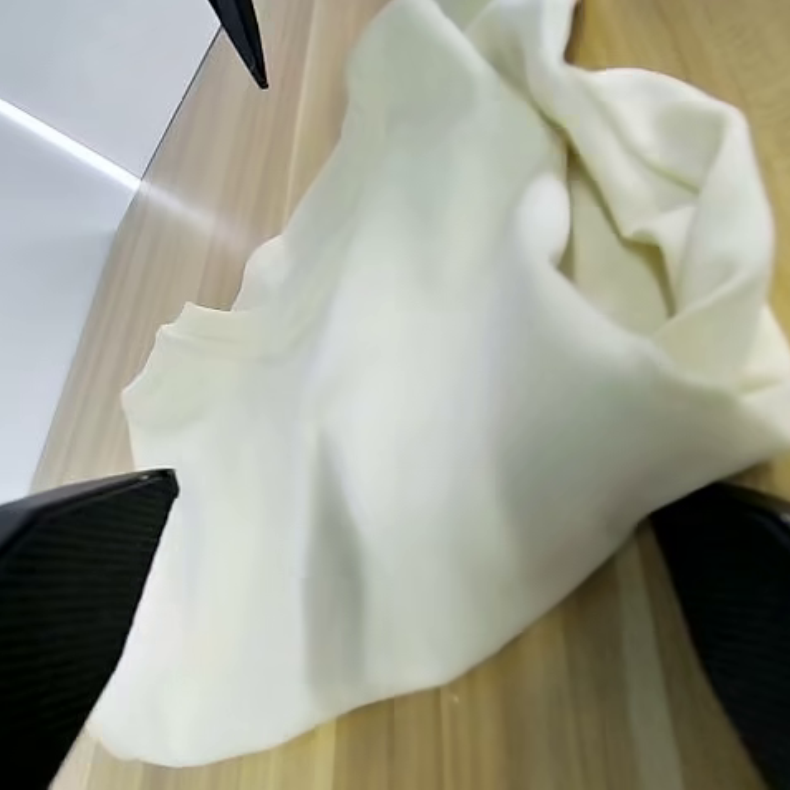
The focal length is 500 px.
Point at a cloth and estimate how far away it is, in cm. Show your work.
Pixel: (421, 426)
Opposite edges: (223, 757), (685, 85)
Span in the image = sqrt((685 - 223)^2 + (757 - 85)^2) = 815 px
Actual span: about 21.7 cm
Depth = focal length * actual span / span in the image = 500 * 21.7 / 815 = 13.3 cm
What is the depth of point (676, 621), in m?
0.085
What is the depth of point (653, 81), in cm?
11.0
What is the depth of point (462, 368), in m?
0.129
